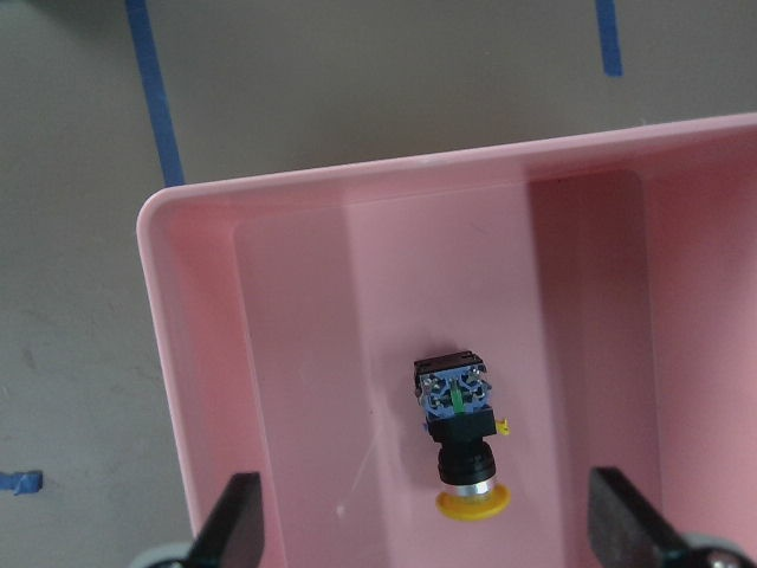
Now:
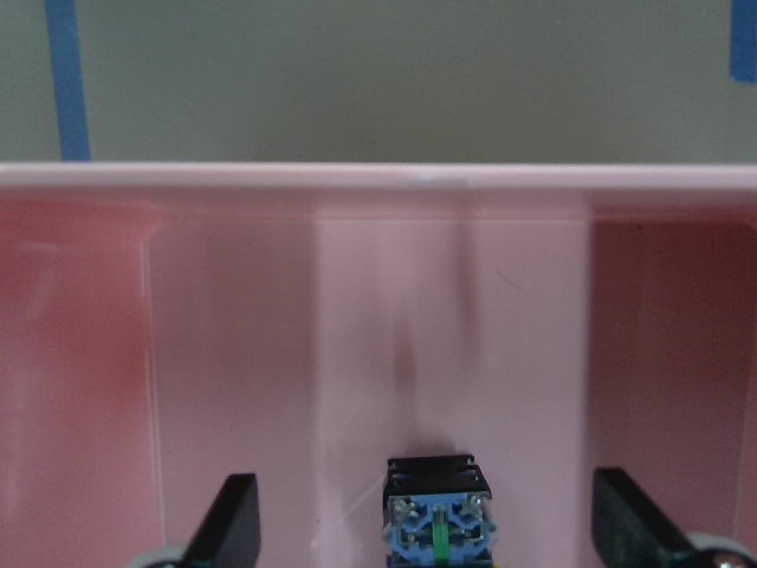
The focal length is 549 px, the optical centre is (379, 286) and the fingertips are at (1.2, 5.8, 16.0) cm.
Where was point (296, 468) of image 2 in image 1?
[352, 378]
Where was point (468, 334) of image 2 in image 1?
[457, 269]
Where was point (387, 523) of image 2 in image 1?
[420, 394]
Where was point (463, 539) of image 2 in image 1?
[471, 397]
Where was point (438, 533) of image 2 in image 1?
[455, 396]
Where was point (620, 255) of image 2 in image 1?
[549, 202]
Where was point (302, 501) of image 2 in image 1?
[359, 400]
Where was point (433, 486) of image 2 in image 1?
[447, 365]
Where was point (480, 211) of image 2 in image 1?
[452, 184]
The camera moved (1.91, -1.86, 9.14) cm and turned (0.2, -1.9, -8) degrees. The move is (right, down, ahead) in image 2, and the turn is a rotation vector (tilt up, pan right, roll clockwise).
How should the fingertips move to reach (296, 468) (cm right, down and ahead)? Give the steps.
In image 1: (352, 378)
Lens distortion: small
With the camera's turn undone = (352, 378) rotated by (-0.2, 1.9, 8) degrees = (357, 376)
Shift in y = 376 − 468 = -92 px
Pixels from centre = 376 − 286 = 90 px
Depth = (focal length × move down − pixels from centre × move ahead) / shift = (549 × (-1.86) − 90 × 9.14) / (-92) = (-1021.14 − 822.6) / (-92) = -1843.74 / (-92) = 20.0 cm
Right of the camera = (x − centre x) × depth / focal length = (296 − 379) × 20.0 / 549 = -3.0 cm
Down from the camera = (y − centre y) × depth / focal length = (468 − 286) × 20.0 / 549 = 6.6 cm
Offset = (right, down, depth) − fingertips = (-3.0, 6.6, 20.0) − (1.2, 5.8, 16.0) = (-4.2, 0.8, 4.0) cm
Is that point where the fingertips would close? no
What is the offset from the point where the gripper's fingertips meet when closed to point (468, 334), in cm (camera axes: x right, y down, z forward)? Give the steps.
In image 1: (457, 269)
Lens distortion: small
With the camera's turn undone = (457, 269) rotated by (-0.2, 1.9, 8) degrees = (477, 283)
Shift in y = 283 − 334 = -51 px
Pixels from centre = 283 − 286 = -3 px
Depth = (focal length × move down − pixels from centre × move ahead) / shift = (549 × (-1.86) − (-3) × 9.14) / (-51) = (-1021.14 − (-27.42)) / (-51) = -993.72 / (-51) = 19.5 cm
Right of the camera = (x − centre x) × depth / focal length = (468 − 379) × 19.5 / 549 = 3.2 cm
Down from the camera = (y − centre y) × depth / focal length = (334 − 286) × 19.5 / 549 = 1.7 cm
Offset = (right, down, depth) − fingertips = (3.2, 1.7, 19.5) − (1.2, 5.8, 16.0) = (2.0, -4.1, 3.5) cm
Is that point where the fingertips would close? no
